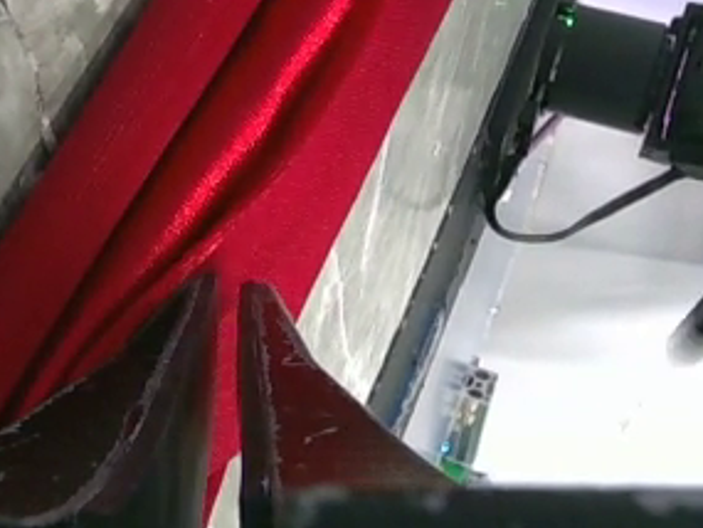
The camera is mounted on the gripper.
* **shallower of the spot at pixel (x=420, y=208) and the spot at pixel (x=55, y=191):** The spot at pixel (x=55, y=191).
* **distance camera to the spot at pixel (x=304, y=82):** 14.4 cm.
* **the spot at pixel (x=43, y=455) depth estimate:** 8.0 cm.
